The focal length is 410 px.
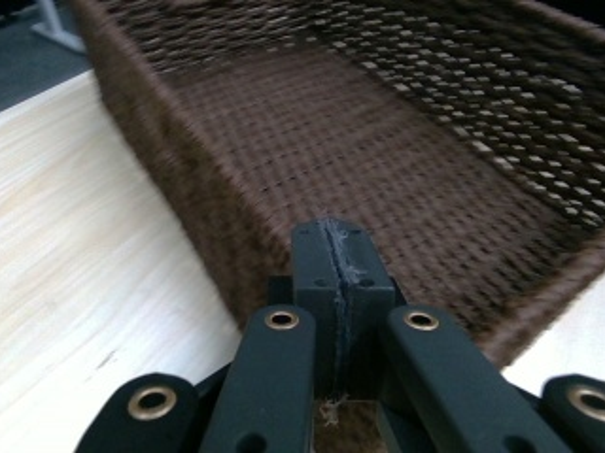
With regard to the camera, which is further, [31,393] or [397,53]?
[397,53]

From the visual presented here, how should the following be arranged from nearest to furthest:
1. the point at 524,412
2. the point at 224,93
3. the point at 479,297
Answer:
the point at 524,412 → the point at 479,297 → the point at 224,93

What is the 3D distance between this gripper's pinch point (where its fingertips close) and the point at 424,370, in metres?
0.056

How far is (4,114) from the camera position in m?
0.354

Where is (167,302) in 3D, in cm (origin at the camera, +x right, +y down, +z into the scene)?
(-8.0, 4.5, 24.0)

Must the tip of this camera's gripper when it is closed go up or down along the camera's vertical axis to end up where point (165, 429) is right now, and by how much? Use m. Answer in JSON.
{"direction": "down", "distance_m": 0.019}

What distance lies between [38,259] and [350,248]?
239 mm

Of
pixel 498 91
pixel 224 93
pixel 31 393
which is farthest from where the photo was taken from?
pixel 224 93

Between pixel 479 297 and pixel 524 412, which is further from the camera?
pixel 479 297

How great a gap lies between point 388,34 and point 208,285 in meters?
0.294

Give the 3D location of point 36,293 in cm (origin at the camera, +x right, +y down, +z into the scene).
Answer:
(-15.9, 4.0, 23.8)

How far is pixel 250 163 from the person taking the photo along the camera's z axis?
318mm

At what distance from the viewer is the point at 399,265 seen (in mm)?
264

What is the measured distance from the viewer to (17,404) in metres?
0.197

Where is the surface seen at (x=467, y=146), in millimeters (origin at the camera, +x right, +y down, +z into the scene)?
(139, -68, 349)

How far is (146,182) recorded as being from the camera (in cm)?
30.6

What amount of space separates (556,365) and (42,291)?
30.3cm

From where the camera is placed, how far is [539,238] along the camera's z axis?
0.936 feet

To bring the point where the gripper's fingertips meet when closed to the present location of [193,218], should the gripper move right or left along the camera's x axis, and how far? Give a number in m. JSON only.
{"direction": "left", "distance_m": 0.069}

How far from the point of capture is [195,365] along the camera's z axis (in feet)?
0.714

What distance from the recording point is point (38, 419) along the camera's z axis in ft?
0.636

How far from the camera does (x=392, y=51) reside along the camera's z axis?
393 millimetres

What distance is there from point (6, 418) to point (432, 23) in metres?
0.396

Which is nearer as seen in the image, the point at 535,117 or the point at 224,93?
the point at 535,117

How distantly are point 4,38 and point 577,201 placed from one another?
2299 millimetres

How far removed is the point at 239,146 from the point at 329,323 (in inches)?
10.62

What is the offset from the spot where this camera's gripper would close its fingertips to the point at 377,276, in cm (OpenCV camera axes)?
(0.9, 0.3, -2.9)
